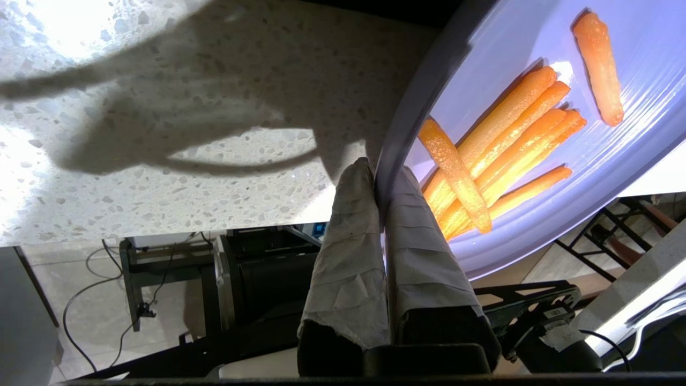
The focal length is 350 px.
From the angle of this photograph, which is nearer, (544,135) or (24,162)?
(24,162)

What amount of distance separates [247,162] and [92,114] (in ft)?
0.174

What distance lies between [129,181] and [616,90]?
0.755ft

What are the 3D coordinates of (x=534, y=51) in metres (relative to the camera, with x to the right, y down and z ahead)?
(0.080, -0.062, 0.145)

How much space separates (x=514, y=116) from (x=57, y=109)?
0.576ft

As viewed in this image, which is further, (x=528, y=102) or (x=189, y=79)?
(x=528, y=102)

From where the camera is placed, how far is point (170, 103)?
0.116m

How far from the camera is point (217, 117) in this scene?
0.409 feet

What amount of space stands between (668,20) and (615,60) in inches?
1.09

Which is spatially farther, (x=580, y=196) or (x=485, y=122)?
(x=580, y=196)

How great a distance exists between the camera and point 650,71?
180 millimetres

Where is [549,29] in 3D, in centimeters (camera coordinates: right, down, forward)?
(8.4, -6.8, 14.0)

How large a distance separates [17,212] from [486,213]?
0.201 m

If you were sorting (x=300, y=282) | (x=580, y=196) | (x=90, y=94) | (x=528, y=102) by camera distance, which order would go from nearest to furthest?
(x=90, y=94), (x=528, y=102), (x=580, y=196), (x=300, y=282)

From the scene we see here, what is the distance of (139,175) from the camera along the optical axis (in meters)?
0.129

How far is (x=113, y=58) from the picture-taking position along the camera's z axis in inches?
4.00

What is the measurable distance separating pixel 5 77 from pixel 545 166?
0.244 m

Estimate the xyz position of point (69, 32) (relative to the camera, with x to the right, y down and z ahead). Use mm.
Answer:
(-75, -45, 94)

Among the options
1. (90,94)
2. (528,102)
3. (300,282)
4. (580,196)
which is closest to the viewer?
(90,94)

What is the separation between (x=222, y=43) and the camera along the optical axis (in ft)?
0.359

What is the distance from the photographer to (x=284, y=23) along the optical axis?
11.2 cm

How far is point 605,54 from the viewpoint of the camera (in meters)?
0.157

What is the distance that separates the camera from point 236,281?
450 mm
